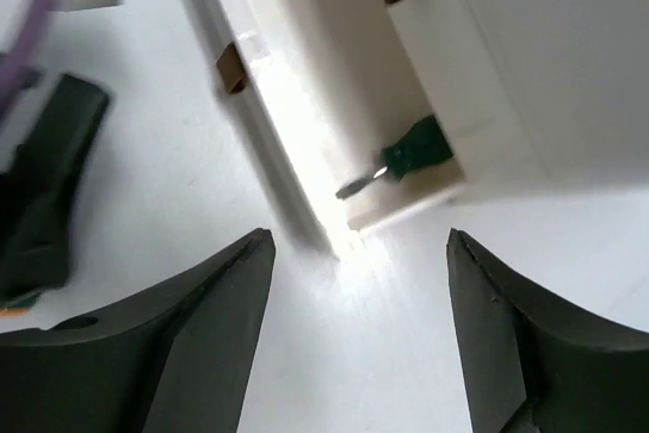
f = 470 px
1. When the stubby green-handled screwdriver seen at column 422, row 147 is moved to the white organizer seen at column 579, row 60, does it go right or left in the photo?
right
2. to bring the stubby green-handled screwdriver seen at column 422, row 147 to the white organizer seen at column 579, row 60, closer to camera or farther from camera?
closer
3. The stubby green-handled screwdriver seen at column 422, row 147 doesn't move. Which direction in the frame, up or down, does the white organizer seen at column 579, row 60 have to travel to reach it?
down
